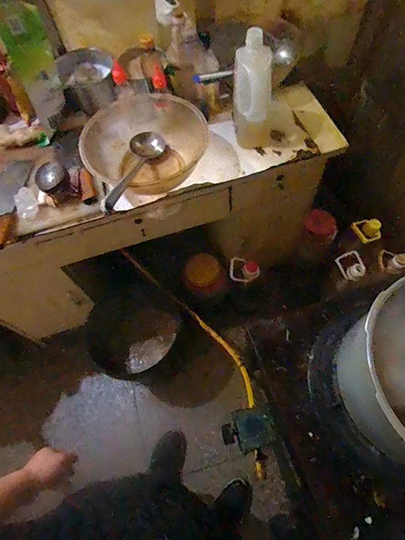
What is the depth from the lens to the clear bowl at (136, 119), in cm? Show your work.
Opposite edges: (78, 143), (208, 143)
Physical size across the view ≈ 32.2 cm
Size in the image = 208 − 78 = 130 px
Focal length ≈ 330 px
Distance = focal length × physical size / size in the image = 330 × 32.2 / 130 = 81.7 cm
